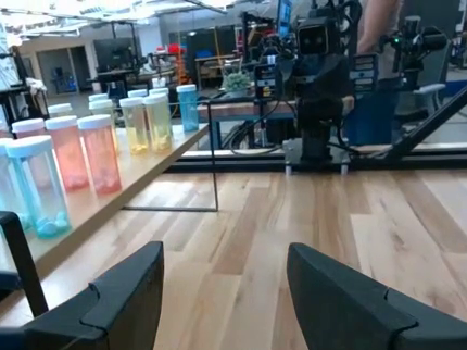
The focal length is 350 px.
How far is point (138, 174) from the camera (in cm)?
32.9
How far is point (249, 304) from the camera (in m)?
0.360
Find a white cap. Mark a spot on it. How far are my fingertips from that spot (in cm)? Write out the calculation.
Where the fingertips would meet: at (232, 260), depth ≈ 11.0 cm
White cap: at (25, 147), depth ≈ 20.6 cm
Ahead = object depth - fingertip depth = 20.6 - 11.0 = 9.6 cm
Right of the fingertips ≈ -11.3 cm
Down from the fingertips ≈ -4.9 cm
Distance = sqrt(ahead^2 + right^2 + down^2) = sqrt(9.6^2 + (-11.3)^2 + (-4.9)^2) = 15.6 cm
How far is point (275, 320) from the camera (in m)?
0.336
